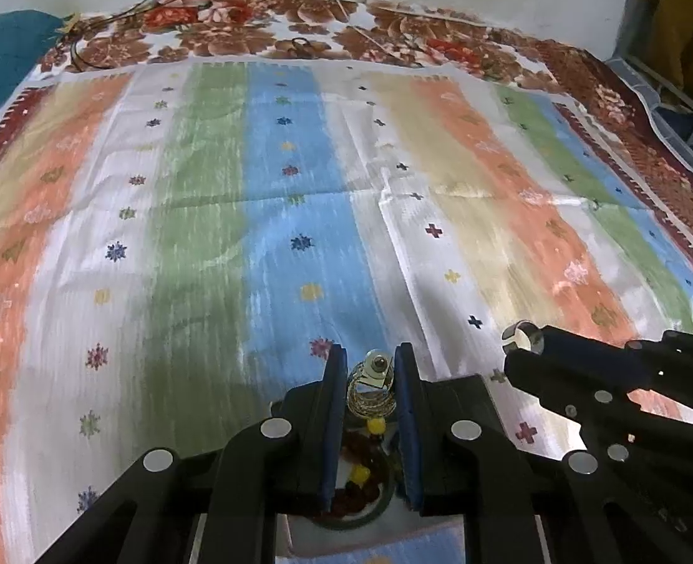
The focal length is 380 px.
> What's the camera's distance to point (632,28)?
818mm.
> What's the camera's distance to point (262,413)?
262mm.
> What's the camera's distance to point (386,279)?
357mm.
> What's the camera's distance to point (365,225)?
395mm.
